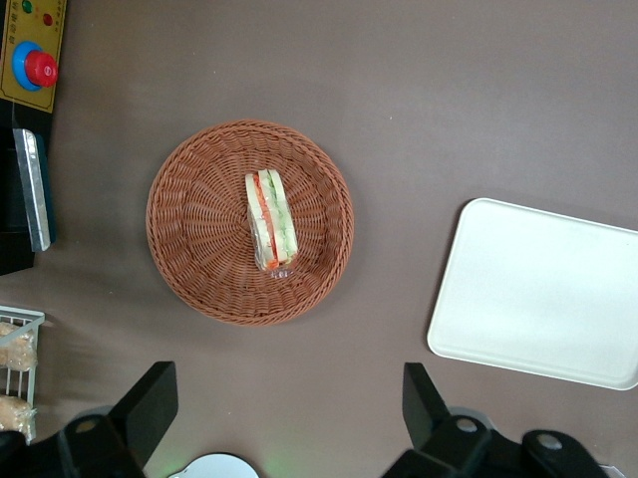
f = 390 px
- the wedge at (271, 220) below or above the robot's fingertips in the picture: above
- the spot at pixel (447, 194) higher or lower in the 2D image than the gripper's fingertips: higher
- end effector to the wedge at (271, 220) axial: 36 cm
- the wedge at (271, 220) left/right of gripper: left
